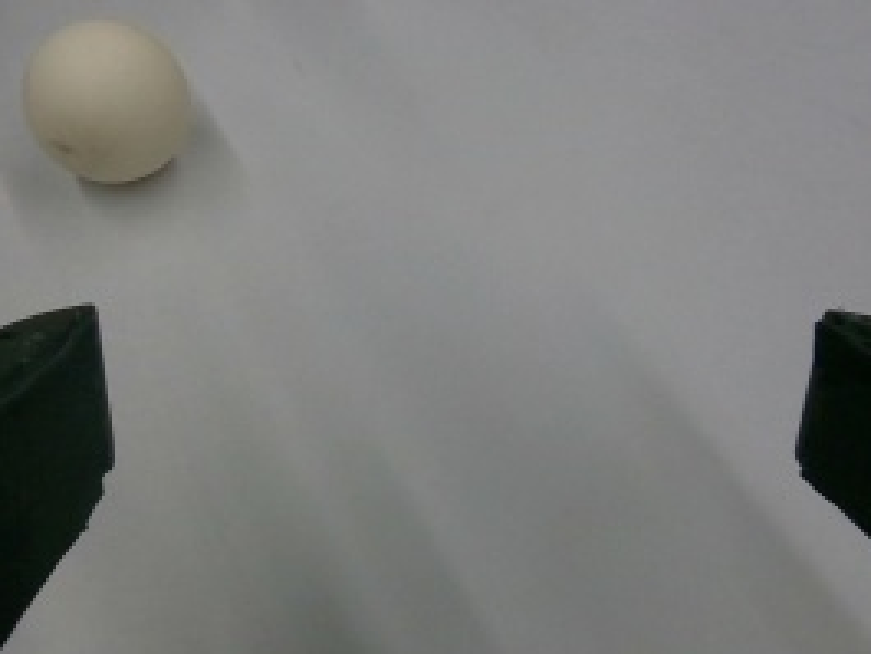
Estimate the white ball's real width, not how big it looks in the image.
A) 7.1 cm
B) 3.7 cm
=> B)
